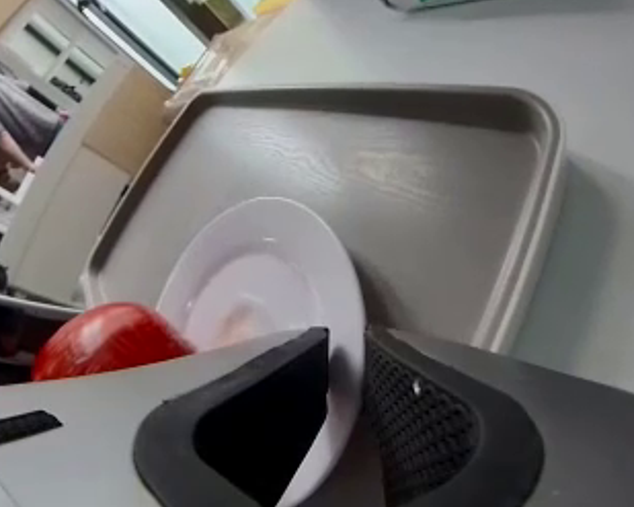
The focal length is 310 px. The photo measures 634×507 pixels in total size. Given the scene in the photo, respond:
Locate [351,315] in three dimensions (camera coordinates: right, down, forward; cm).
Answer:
(1.3, 2.4, 12.3)

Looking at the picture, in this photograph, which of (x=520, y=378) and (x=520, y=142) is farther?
(x=520, y=142)

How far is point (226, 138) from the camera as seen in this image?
26.8 cm

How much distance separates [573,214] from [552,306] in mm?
40

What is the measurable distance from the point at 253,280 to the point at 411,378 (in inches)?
3.67

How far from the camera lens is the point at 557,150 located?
0.09 meters

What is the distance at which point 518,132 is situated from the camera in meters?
0.11

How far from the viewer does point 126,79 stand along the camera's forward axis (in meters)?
1.02

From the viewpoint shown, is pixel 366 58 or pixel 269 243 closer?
pixel 269 243

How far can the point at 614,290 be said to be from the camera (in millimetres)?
89

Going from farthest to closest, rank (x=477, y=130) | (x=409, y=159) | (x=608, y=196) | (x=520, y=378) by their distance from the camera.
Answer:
1. (x=409, y=159)
2. (x=477, y=130)
3. (x=608, y=196)
4. (x=520, y=378)

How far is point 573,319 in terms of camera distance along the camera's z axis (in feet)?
0.32

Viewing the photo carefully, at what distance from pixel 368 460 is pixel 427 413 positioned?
0.06 meters

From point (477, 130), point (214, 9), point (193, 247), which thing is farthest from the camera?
point (214, 9)

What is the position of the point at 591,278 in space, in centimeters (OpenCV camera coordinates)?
(10.3, 1.5, 9.5)

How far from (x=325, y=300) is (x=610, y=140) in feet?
0.48

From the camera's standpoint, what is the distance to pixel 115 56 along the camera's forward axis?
97.4 cm

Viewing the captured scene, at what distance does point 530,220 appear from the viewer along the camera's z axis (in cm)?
8.8

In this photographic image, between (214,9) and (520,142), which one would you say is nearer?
(520,142)

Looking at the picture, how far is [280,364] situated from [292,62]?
0.30 m

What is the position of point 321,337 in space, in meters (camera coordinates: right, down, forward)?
(0.001, 0.030, 0.111)

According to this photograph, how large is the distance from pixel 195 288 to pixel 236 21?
56.45 inches

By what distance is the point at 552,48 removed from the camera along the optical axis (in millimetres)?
125
